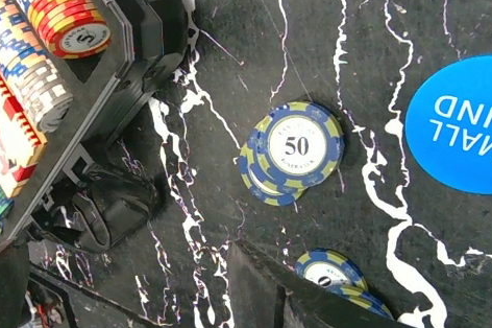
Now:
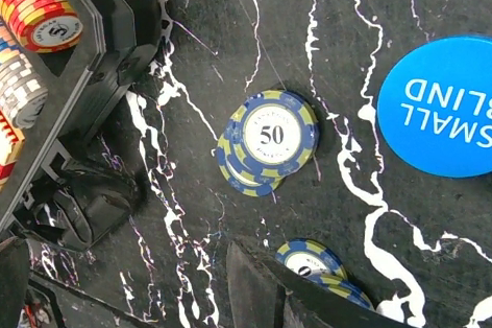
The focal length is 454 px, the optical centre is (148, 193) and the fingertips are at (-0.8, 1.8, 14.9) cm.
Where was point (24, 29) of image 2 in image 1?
[53, 36]
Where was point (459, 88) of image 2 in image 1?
[490, 106]
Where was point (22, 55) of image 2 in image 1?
[48, 61]
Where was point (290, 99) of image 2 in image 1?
[316, 111]
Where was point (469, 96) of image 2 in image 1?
out of view
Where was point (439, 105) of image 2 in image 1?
[469, 123]
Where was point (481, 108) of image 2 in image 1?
out of view
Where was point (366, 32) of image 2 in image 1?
[396, 48]
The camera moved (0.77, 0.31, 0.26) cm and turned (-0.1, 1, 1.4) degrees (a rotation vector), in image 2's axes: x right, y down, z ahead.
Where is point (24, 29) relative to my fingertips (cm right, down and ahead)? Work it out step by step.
In image 1: (53, 36)
Lens distortion: small
With the camera's turn undone = (53, 36) rotated by (0.1, -1, -1.4) degrees = (41, 37)
Parallax in x = 41 - 24 = 17 px
Pixels from centre = 41 - 148 = -107 px
Depth = (focal length × move right - pixels from centre × move ahead) / parallax = (454 × 0.77 - (-107) × 0.26) / 17 = (349.58 - (-27.82)) / 17 = 377.4 / 17 = 22.2 cm
Right of the camera = (x - centre x) × depth / focal length = (24 - 148) × 22.2 / 454 = -6.1 cm
Down from the camera = (y - centre y) × depth / focal length = (29 - 193) × 22.2 / 454 = -8.0 cm
Offset = (right, down, depth) - fingertips = (-6.1, -8.0, 22.2) - (-0.8, 1.8, 14.9) = (-5.3, -9.8, 7.3) cm
Would the fingertips close on that exact spot? no
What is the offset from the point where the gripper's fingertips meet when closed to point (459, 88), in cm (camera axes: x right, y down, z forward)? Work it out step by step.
In image 1: (490, 106)
Lens distortion: small
With the camera's turn undone = (490, 106) rotated by (0.1, -1, -1.4) degrees = (476, 98)
Parallax in x = 476 - 459 = 17 px
Pixels from centre = 476 - 148 = 328 px
Depth = (focal length × move right - pixels from centre × move ahead) / parallax = (454 × 0.77 - 328 × 0.26) / 17 = (349.58 - 85.28) / 17 = 264.3 / 17 = 15.5 cm
Right of the camera = (x - centre x) × depth / focal length = (459 - 148) × 15.5 / 454 = 10.6 cm
Down from the camera = (y - centre y) × depth / focal length = (88 - 193) × 15.5 / 454 = -3.6 cm
Offset = (right, down, depth) - fingertips = (10.6, -3.6, 15.5) - (-0.8, 1.8, 14.9) = (11.4, -5.4, 0.6) cm
Would the fingertips close on that exact spot? no
